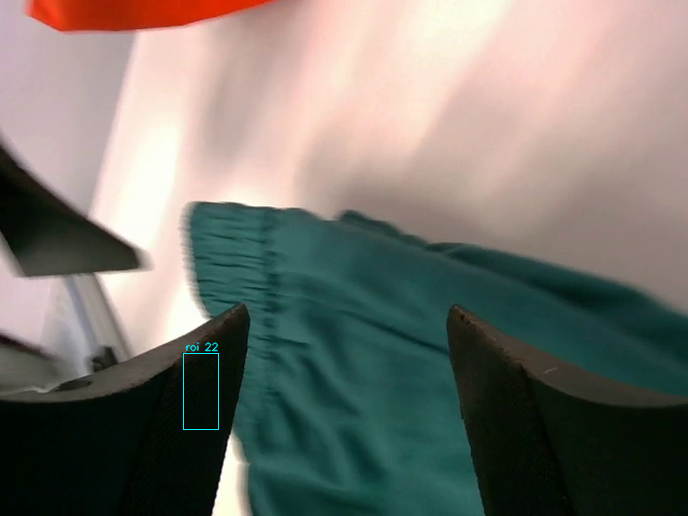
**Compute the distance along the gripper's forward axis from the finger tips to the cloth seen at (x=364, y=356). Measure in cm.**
0.9 centimetres

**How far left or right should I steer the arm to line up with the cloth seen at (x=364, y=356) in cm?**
1.2 centimetres right

